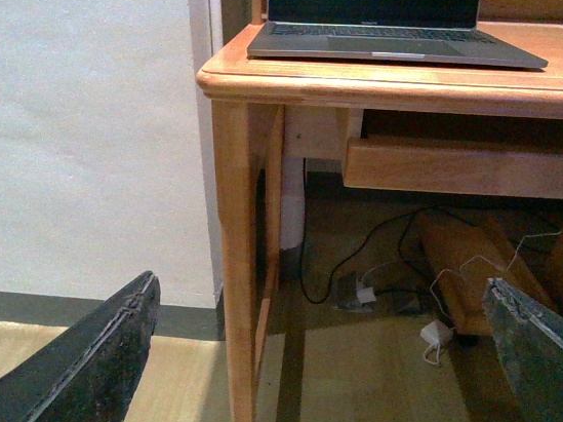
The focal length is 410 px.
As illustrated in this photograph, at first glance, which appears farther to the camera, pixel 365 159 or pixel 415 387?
pixel 415 387

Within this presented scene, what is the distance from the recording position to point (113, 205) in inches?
32.06

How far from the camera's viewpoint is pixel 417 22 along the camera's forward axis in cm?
56.8

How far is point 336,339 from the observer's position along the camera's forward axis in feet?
3.322

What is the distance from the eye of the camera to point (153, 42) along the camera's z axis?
64.5 cm

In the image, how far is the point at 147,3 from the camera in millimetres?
616

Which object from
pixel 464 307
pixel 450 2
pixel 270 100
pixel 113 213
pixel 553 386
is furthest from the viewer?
pixel 464 307

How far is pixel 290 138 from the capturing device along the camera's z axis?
84.3 cm

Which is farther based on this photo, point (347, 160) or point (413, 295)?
point (413, 295)

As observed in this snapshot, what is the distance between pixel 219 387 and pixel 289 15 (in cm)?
75.1

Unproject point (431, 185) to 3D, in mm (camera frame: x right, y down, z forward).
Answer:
(148, -25, 402)

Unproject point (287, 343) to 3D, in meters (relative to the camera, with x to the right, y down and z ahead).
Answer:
(0.015, 0.321, 0.999)

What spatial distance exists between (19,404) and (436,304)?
1177mm

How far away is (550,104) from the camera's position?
0.347 m

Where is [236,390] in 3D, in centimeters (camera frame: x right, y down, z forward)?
(-7.1, 28.2, 64.6)

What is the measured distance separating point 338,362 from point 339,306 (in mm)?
176

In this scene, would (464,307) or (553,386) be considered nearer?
(553,386)

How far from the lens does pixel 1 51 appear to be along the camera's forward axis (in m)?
0.663

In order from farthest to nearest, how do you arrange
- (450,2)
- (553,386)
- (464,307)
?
(464,307) → (450,2) → (553,386)

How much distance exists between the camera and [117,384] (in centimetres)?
8.1

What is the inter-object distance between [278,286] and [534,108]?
2.928ft

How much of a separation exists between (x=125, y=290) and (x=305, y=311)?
1.031m

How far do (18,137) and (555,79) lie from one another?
824 millimetres
